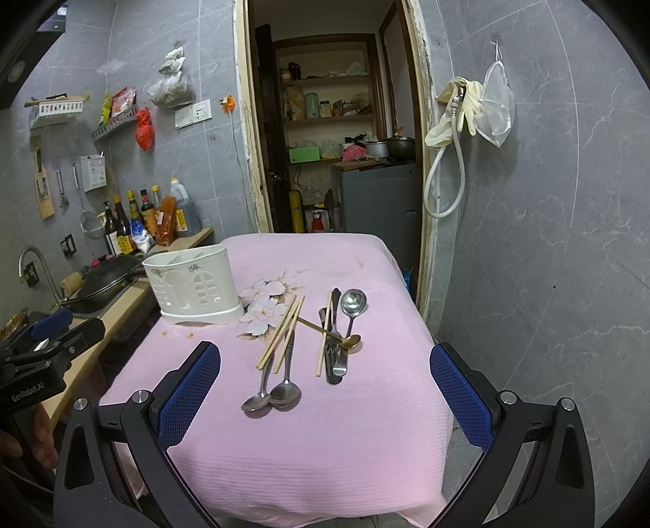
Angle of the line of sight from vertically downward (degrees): 63 deg
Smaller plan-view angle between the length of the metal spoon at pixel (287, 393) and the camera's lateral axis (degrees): 81 deg
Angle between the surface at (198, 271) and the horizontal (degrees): 85 deg
